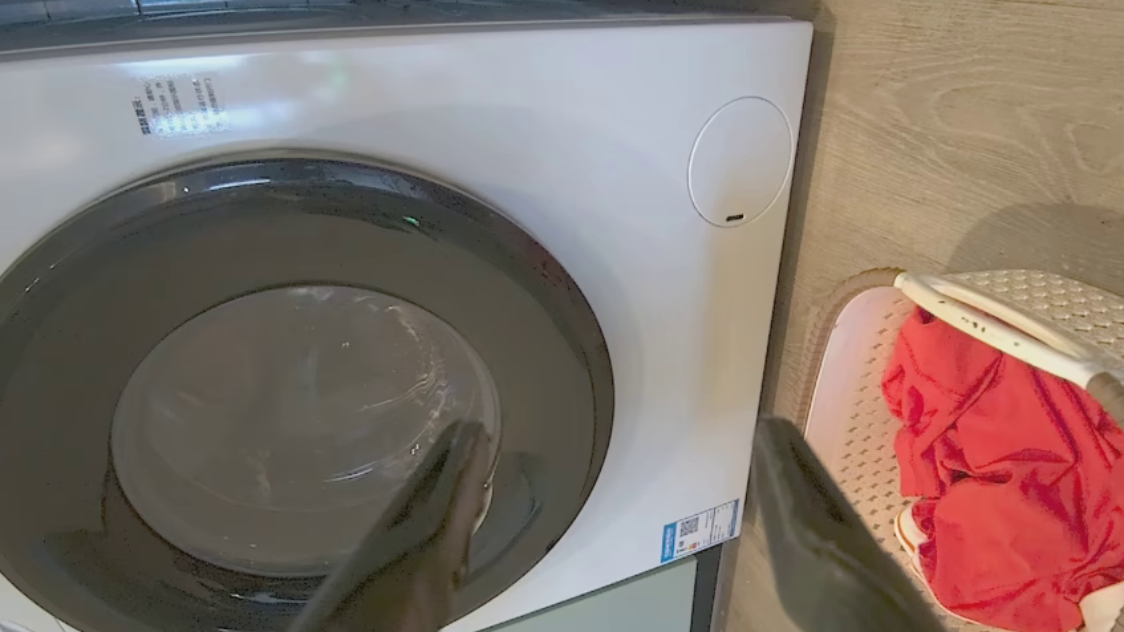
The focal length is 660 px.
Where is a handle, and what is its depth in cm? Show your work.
Location: (961, 303)
Opposite edges: (899, 276), (1097, 372)
Size in pixels = √((1097 - 899)² + (372 - 276)²) = 220 px
Real size ≈ 10.4 cm
Distance from the camera = focal length · real size / size in pixels = 660 · 10.4 / 220 = 31.2 cm
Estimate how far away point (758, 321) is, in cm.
68.5
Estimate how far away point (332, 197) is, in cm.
43.0
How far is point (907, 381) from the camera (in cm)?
45.5
